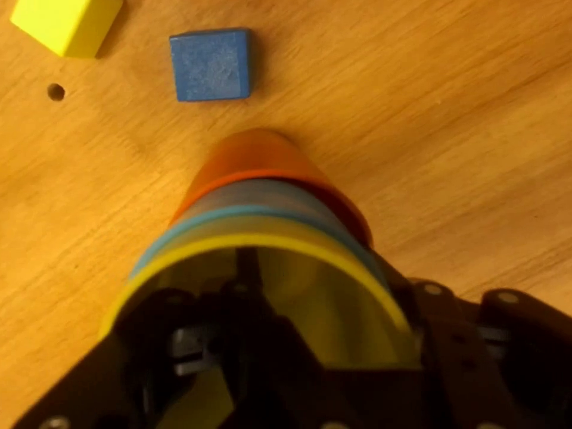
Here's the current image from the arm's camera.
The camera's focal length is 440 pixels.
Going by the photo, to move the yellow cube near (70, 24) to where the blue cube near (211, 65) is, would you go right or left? Right.
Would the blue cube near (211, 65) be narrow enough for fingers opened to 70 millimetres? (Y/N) Y.
